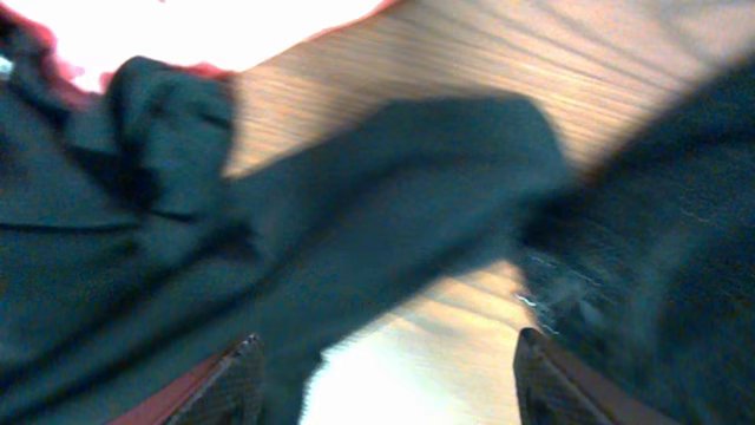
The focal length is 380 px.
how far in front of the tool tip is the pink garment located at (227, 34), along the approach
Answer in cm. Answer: ~18.0 centimeters
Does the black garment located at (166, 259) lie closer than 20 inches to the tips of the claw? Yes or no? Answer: yes
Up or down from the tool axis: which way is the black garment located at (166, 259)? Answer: down
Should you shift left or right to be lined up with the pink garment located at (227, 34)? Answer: left
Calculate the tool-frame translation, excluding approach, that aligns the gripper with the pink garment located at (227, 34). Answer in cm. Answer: 9.1 centimeters left; 6.8 centimeters up
